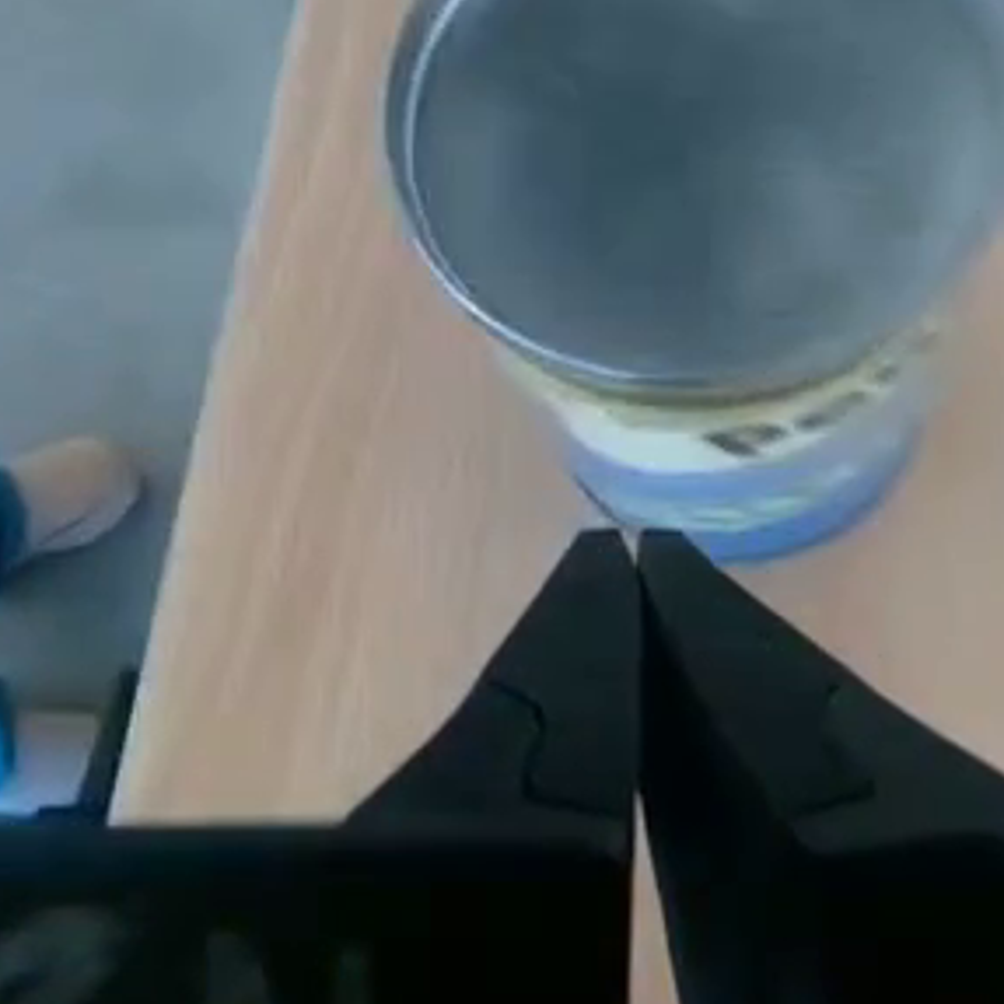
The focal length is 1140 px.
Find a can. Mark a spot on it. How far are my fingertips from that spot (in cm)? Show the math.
Where the fingertips would meet: at (656, 572), depth ≈ 10.9 cm
Can: at (718, 71), depth ≈ 11.9 cm
Forward = object depth - fingertip depth = 11.9 - 10.9 = 1.0 cm
Right of the fingertips ≈ 0.7 cm
Down from the fingertips ≈ -5.1 cm
Straight-line distance = sqrt(forward^2 + right^2 + down^2) = sqrt(1.0^2 + 0.7^2 + (-5.1)^2) = 5.2 cm
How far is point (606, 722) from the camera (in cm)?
6.6
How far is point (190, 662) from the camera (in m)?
0.209
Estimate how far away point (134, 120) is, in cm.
145.9
